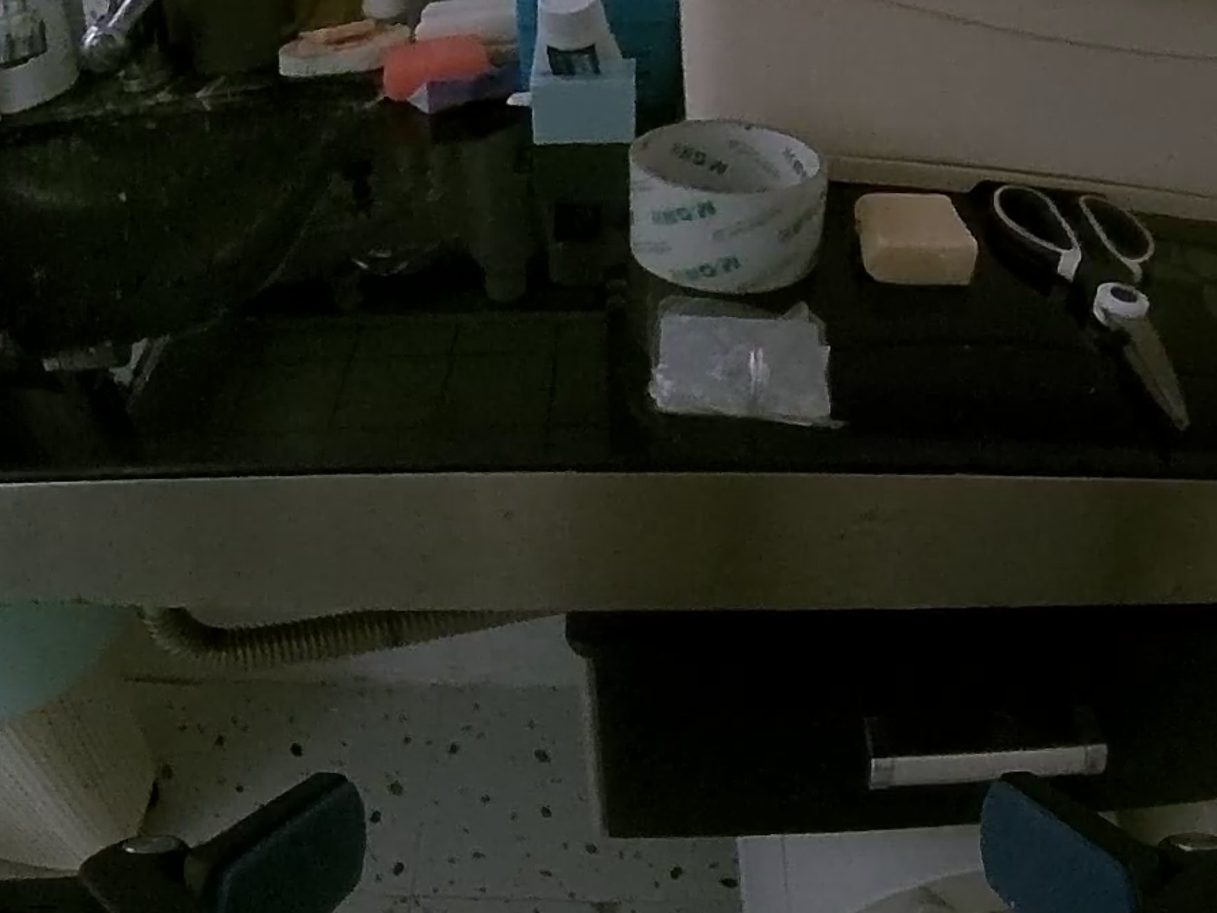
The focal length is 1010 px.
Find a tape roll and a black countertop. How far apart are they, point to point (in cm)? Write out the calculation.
Tape roll: at (727, 204), depth: about 37.0 cm
Black countertop: at (434, 402), depth: about 34.4 cm
Offset in the image plane: about 13.1 cm
Depth offset = 37.0 - 34.4 = 2.6 cm
Total distance = sqrt(offset in the image plane^2 + depth offset^2) = sqrt(13.1^2 + 2.6^2) = 13.4 cm
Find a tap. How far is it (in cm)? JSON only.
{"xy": [7, 33], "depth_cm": 42.0}
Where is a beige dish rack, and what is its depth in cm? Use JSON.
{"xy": [1006, 7], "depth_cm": 39.6}
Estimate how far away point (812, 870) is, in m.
0.714
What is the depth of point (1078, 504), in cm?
33.5
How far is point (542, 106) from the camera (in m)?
0.490
